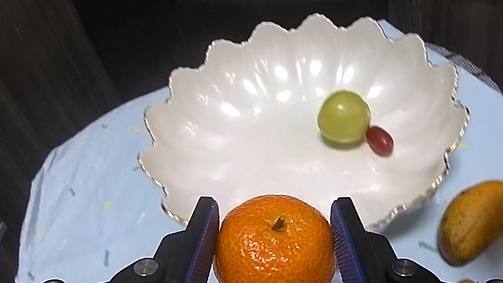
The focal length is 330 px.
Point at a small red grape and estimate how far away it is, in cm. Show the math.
Location: (379, 141)
Edge pixels: (368, 129), (392, 153)
Apparent size = √((392 - 368)² + (153 - 129)²) = 34 px
Real size ≈ 3.1 cm
Depth = focal length × real size / apparent size = 330 × 3.1 / 34 = 30.1 cm
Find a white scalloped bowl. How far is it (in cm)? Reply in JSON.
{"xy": [224, 127], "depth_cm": 34.8}
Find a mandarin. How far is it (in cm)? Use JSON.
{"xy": [275, 253], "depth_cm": 10.0}
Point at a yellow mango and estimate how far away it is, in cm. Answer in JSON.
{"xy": [476, 221], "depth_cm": 19.4}
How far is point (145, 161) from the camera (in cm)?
25.4
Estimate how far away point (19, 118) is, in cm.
47.0
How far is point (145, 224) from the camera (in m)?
0.285
